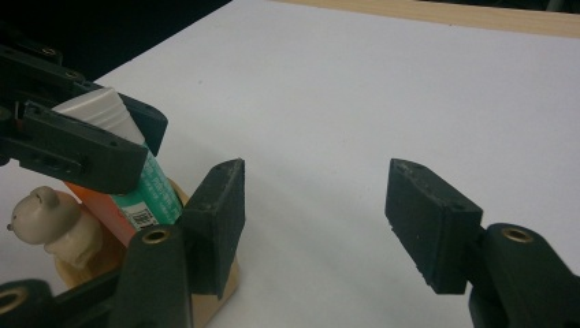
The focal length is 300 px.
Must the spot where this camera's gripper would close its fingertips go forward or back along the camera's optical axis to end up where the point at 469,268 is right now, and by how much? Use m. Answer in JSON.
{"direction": "back", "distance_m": 0.050}

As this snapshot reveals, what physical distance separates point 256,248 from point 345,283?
0.213 feet

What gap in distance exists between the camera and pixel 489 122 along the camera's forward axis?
23.4 centimetres

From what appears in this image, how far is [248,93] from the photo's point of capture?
1.120 ft

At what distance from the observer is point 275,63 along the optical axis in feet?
1.23

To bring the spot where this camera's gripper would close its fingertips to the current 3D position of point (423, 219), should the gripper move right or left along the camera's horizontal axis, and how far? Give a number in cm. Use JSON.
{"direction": "right", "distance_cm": 2.2}

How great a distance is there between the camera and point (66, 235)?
14.1 centimetres

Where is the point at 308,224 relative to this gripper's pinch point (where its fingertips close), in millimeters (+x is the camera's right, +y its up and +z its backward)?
(5, -37, -98)

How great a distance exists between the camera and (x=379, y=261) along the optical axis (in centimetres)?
18.3

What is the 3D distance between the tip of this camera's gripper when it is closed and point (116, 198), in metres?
0.09

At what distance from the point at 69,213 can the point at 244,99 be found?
8.78 inches

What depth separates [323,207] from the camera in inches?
8.57

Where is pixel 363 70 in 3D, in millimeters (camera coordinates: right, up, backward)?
(80, 101, -320)

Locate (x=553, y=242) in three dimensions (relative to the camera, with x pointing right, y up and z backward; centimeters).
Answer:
(15.0, -4.5, -16.8)

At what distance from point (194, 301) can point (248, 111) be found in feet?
0.68

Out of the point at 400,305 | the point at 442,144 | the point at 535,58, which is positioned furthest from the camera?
the point at 535,58

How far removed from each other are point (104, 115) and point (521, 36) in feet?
1.22

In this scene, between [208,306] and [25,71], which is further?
[208,306]

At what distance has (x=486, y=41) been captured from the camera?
30.5 cm

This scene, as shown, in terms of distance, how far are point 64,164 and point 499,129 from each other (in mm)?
274

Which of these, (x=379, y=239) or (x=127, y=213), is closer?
(x=127, y=213)

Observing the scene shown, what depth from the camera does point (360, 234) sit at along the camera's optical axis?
19.7cm

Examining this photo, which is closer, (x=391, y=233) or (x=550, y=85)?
(x=391, y=233)

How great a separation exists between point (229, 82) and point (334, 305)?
285 millimetres

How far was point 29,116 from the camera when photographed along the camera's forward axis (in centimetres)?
9.8

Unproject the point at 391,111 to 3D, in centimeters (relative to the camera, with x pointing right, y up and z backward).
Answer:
(9.3, 4.7, -26.8)

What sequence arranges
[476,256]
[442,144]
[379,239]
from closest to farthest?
[476,256], [379,239], [442,144]
